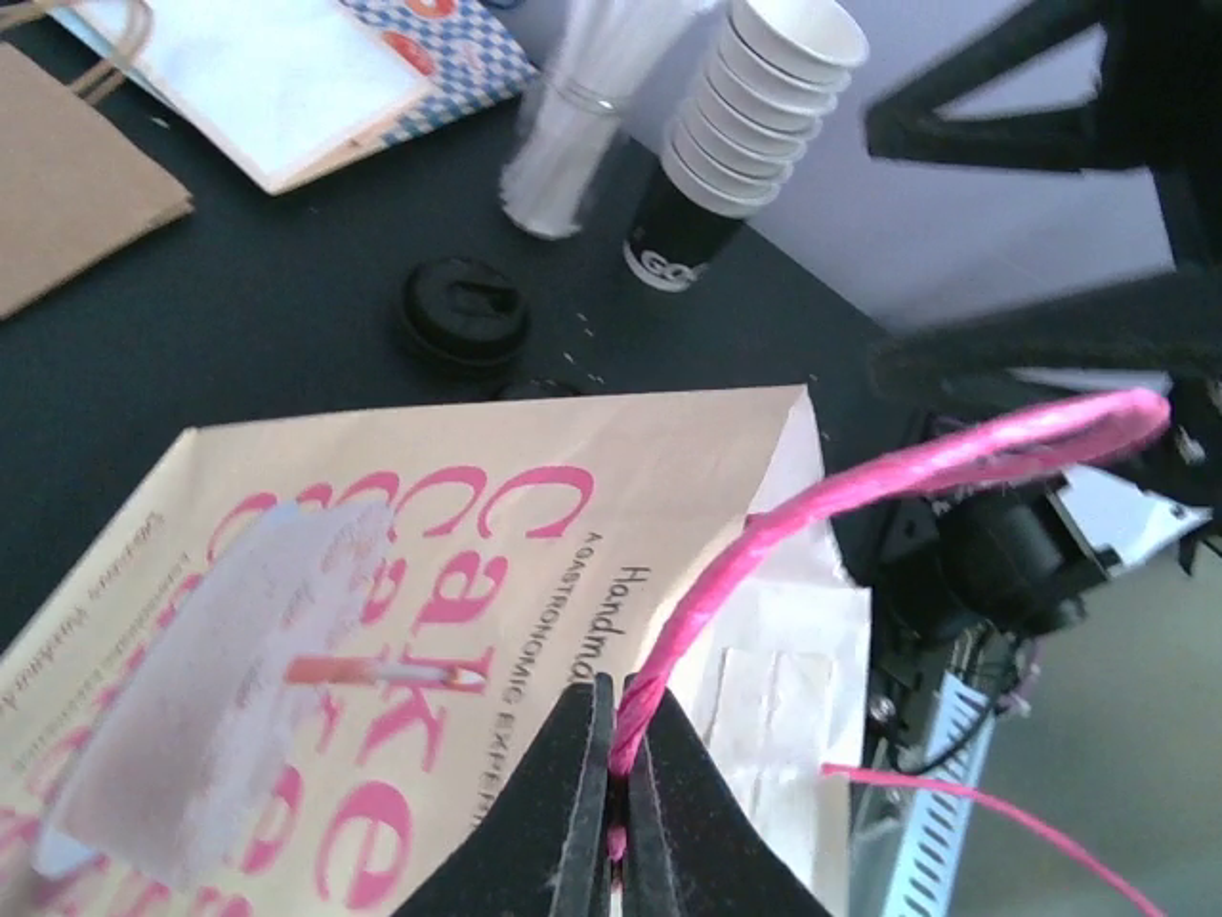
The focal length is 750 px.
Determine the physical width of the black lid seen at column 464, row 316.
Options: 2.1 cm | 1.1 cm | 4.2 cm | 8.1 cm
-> 8.1 cm
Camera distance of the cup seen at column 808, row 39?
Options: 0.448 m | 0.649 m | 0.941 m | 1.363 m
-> 0.448 m
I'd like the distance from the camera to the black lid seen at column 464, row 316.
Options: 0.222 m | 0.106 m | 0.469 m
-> 0.469 m
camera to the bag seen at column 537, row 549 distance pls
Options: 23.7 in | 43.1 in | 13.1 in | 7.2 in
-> 7.2 in
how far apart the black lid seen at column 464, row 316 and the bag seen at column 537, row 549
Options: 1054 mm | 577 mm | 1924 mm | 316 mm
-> 316 mm
